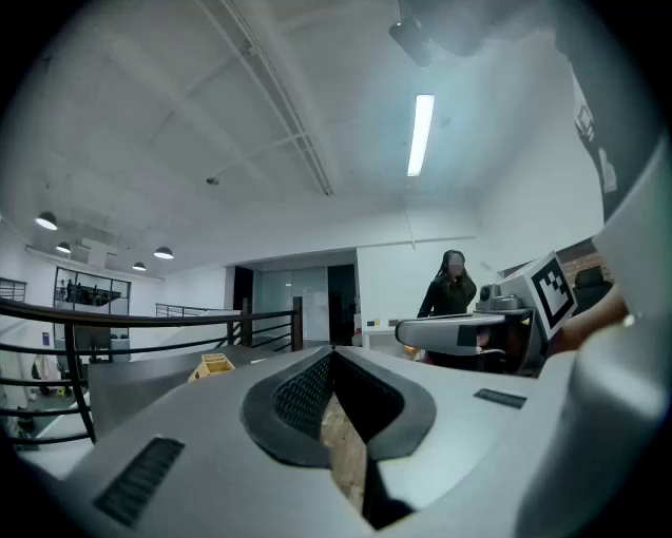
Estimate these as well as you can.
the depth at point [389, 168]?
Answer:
about 2.67 meters
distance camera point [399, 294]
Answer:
about 2.73 meters
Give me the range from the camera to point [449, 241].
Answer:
about 2.70 meters
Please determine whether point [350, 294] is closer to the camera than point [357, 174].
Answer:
no
